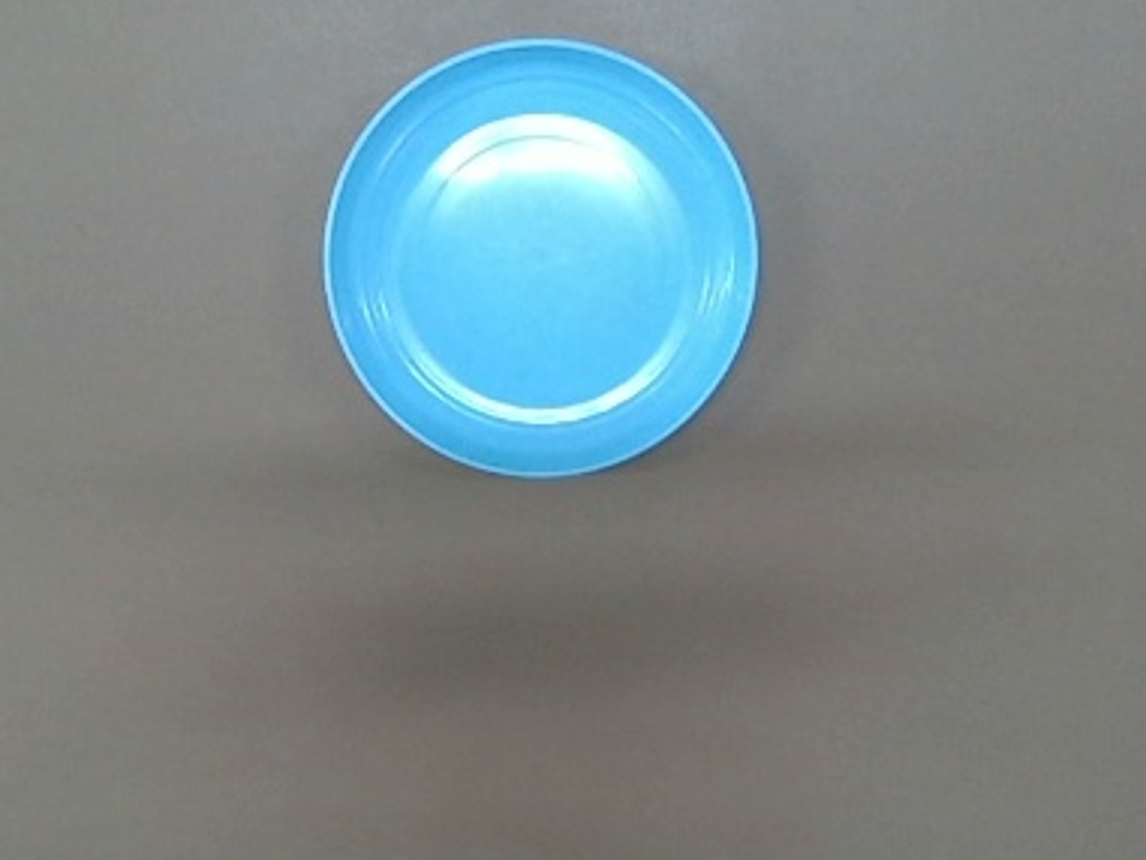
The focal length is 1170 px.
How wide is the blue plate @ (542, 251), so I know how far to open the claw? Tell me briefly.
Maybe 19.6 cm.
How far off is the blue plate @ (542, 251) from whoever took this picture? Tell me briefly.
It's 54.5 cm away.
